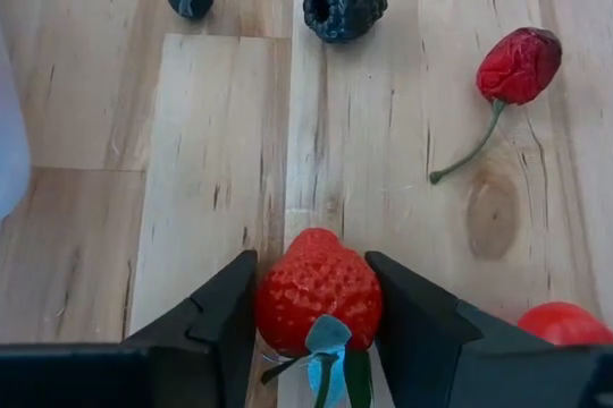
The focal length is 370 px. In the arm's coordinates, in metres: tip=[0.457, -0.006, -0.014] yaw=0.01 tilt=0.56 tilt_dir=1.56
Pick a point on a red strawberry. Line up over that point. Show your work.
Red strawberry: at (320, 281)
Where the gripper would land: (318, 271)
Error right in the picture: about -0.002 m
Error up in the picture: about -0.003 m
Picture right, in the arm's axes = (cos(yaw), sin(yaw)) = (cos(0.01), sin(0.01)) = (1.000, 0.010)
Picture up, in the arm's axes = (-sin(yaw), cos(yaw)) = (-0.010, 1.000)
Move = error right * picture right + error up * picture up = -0.002 * (1.000, 0.010) + (-0.003) * (-0.010, 1.000) = (-0.002, -0.003) m
New position = tip + move = (0.457, -0.006) + (-0.002, -0.003) = (0.455, -0.009) m
Length of the move = sqrt((-0.002)^2 + (-0.003)^2) = 0.004 m
Lined up before moving (within 0.02 m)? 0.004 < 0.02, so yes
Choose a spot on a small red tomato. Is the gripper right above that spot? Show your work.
Small red tomato: at (557, 321)
Where the gripper would land: (318, 271)
Error right in the picture: about 0.061 m
Error up in the picture: about -0.014 m
Picture right, in the arm's axes = (cos(yaw), sin(yaw)) = (cos(0.01), sin(0.01)) = (1.000, 0.010)
Picture up, in the arm's axes = (-sin(yaw), cos(yaw)) = (-0.010, 1.000)
Move = error right * picture right + error up * picture up = 0.061 * (1.000, 0.010) + (-0.014) * (-0.010, 1.000) = (0.061, -0.013) m
New position = tip + move = (0.457, -0.006) + (0.061, -0.013) = (0.518, -0.019) m
Length of the move = sqrt(0.061^2 + (-0.013)^2) = 0.062 m
Lined up (within 0.02 m)? 0.062 >= 0.02, so no
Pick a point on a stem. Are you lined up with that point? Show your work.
Stem: at (500, 103)
Where the gripper would land: (318, 271)
Error right in the picture: about 0.060 m
Error up in the picture: about 0.053 m
Picture right, in the arm's axes = (cos(yaw), sin(yaw)) = (cos(0.01), sin(0.01)) = (1.000, 0.010)
Picture up, in the arm's axes = (-sin(yaw), cos(yaw)) = (-0.010, 1.000)
Move = error right * picture right + error up * picture up = 0.060 * (1.000, 0.010) + 0.053 * (-0.010, 1.000) = (0.059, 0.054) m
New position = tip + move = (0.457, -0.006) + (0.059, 0.054) = (0.516, 0.048) m
Length of the move = sqrt(0.059^2 + 0.054^2) = 0.080 m
Lined up (within 0.02 m)? 0.080 >= 0.02, so no
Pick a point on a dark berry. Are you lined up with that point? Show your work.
Dark berry: at (341, 18)
Where the gripper would land: (318, 271)
Error right in the picture: about 0.007 m
Error up in the picture: about 0.075 m
Picture right, in the arm's axes = (cos(yaw), sin(yaw)) = (cos(0.01), sin(0.01)) = (1.000, 0.010)
Picture up, in the arm's axes = (-sin(yaw), cos(yaw)) = (-0.010, 1.000)
Move = error right * picture right + error up * picture up = 0.007 * (1.000, 0.010) + 0.075 * (-0.010, 1.000) = (0.006, 0.075) m
New position = tip + move = (0.457, -0.006) + (0.006, 0.075) = (0.463, 0.069) m
Length of the move = sqrt(0.006^2 + 0.075^2) = 0.075 m
Lined up (within 0.02 m)? 0.075 >= 0.02, so no
